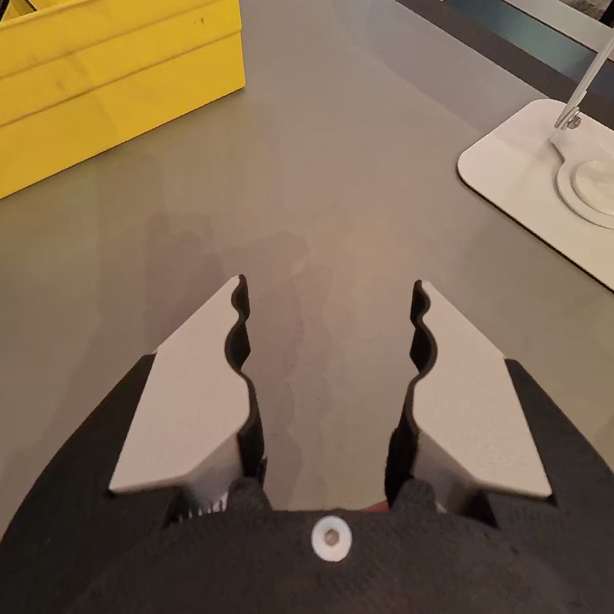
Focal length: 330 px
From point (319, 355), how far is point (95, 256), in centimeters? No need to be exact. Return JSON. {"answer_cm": 19}
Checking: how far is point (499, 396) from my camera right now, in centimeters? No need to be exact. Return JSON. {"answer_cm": 7}
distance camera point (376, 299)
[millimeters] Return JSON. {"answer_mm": 244}
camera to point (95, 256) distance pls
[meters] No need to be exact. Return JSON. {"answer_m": 0.27}
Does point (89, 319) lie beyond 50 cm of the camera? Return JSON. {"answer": false}
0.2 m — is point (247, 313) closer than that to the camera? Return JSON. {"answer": true}
